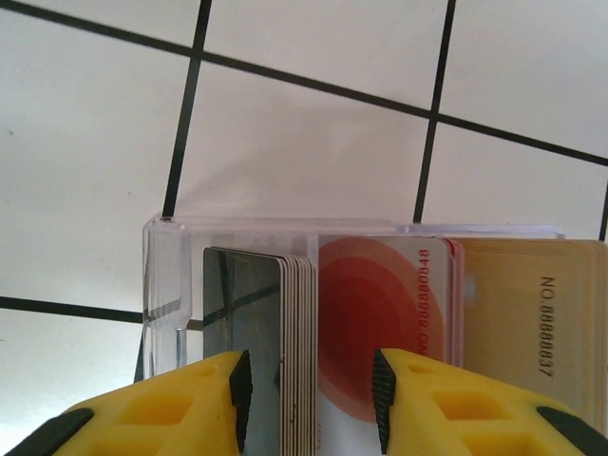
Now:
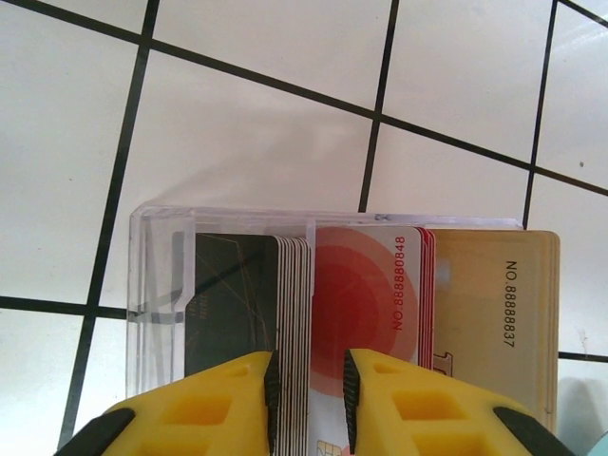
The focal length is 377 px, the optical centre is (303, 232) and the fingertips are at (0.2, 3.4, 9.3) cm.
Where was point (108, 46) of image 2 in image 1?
[163, 61]
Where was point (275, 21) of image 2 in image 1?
[324, 22]
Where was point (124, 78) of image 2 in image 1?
[177, 94]
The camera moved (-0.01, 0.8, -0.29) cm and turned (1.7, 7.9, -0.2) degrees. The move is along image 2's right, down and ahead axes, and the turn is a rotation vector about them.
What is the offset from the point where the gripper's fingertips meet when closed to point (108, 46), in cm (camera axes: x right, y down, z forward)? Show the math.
In image 1: (163, 61)
Lens distortion: small, but the parallax is too slight for a reliable depth
Depth by eye ≈ 13.4 cm
Right of the camera = (x - centre x) · depth / focal length = (108 - 303) · 13.4 / 377 = -6.9 cm
Down from the camera = (y - centre y) · depth / focal length = (46 - 232) · 13.4 / 377 = -6.6 cm
From the fingertips = (right, down, depth) - fingertips = (-6.9, -6.6, 13.4) - (0.2, 3.4, 9.3) = (-7.1, -10.0, 4.1) cm
If I closed now, would that point be between the fingertips? no
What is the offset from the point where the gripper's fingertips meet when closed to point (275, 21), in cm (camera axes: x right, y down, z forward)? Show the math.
In image 1: (324, 22)
Lens distortion: small
With the camera's turn undone = (324, 22) rotated by (-1.7, -7.9, 0.2) degrees = (273, 36)
Disparity in y = 36 - 21 = 15 px
Pixels from centre = 36 - 232 = -196 px
Depth = (focal length · move down - pixels from centre · move ahead) / disparity = (377 · 0.8 - (-196) · (-0.29)) / 15 = (301.6 - 56.84) / 15 = 244.76 / 15 = 16.3 cm
Right of the camera = (x - centre x) · depth / focal length = (275 - 303) · 16.3 / 377 = -1.2 cm
Down from the camera = (y - centre y) · depth / focal length = (21 - 232) · 16.3 / 377 = -9.1 cm
From the fingertips = (right, down, depth) - fingertips = (-1.2, -9.1, 16.3) - (0.2, 3.4, 9.3) = (-1.4, -12.5, 7.0) cm
If I closed now, would that point be between the fingertips? no
